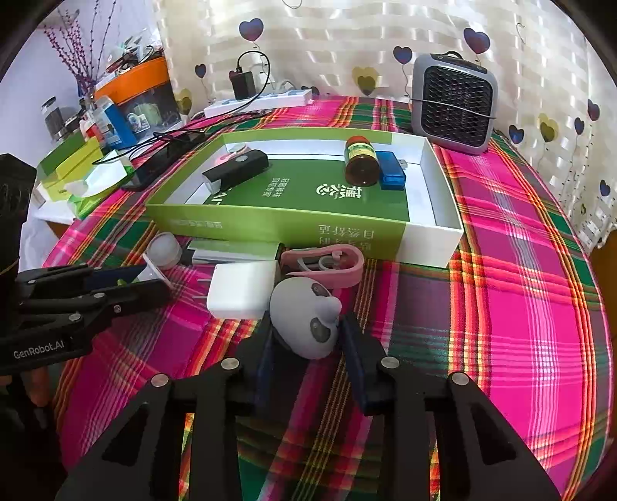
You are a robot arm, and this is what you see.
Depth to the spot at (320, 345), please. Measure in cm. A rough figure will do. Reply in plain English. Measured from the camera, the spot at (320, 345) is 11 centimetres away.
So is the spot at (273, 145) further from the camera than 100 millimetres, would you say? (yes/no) yes
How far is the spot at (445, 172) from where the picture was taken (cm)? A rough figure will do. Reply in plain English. The spot at (445, 172) has a depth from the camera of 21 centimetres.
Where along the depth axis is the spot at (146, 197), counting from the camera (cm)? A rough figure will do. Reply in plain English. The distance between the lens and the spot at (146, 197) is 25 centimetres.
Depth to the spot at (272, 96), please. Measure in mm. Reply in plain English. Looking through the camera, the spot at (272, 96) is about 416 millimetres away.
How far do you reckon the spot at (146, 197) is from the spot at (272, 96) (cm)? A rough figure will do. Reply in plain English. In the real scene, the spot at (146, 197) and the spot at (272, 96) are separated by 34 centimetres, point to point.
